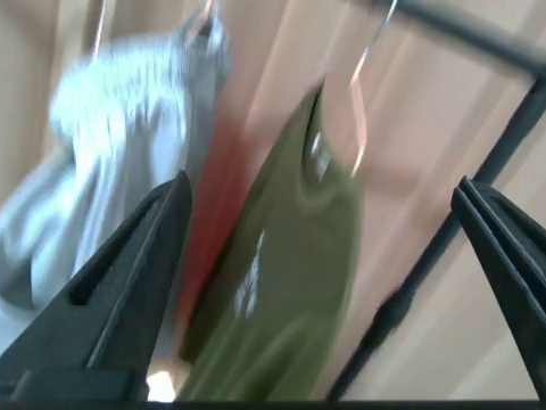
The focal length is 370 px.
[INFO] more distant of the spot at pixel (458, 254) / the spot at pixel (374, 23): spot at pixel (458, 254)
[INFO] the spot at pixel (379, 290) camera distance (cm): 74.6
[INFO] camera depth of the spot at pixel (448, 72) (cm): 49.7
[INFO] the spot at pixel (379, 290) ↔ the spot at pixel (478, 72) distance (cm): 44.5
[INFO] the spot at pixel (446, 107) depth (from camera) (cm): 52.5
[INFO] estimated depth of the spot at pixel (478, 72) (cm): 49.3
